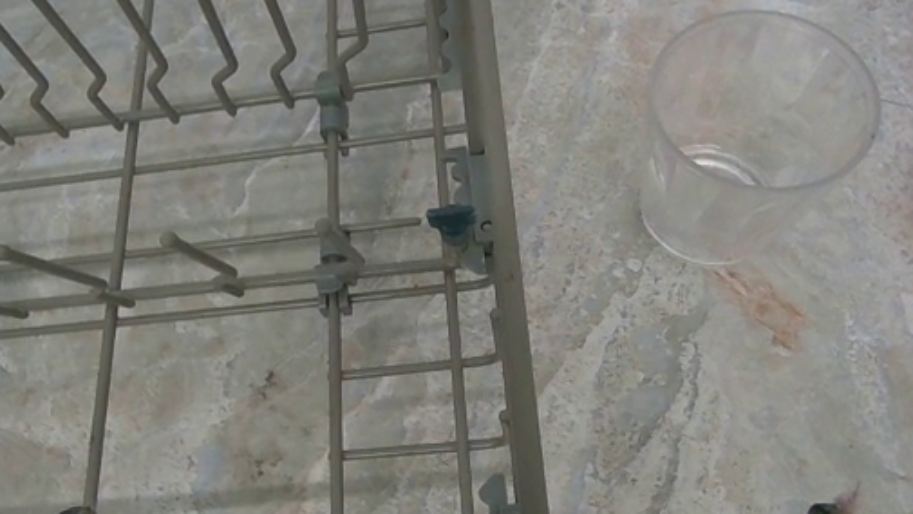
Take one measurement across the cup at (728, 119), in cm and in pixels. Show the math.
True size ≈ 7.1 cm
Edges: (661, 52), (811, 202)
Apparent size = √((811 - 661)² + (202 - 52)²) = 212 px
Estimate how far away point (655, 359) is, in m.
0.280
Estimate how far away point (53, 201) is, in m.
0.338
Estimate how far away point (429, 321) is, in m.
0.295
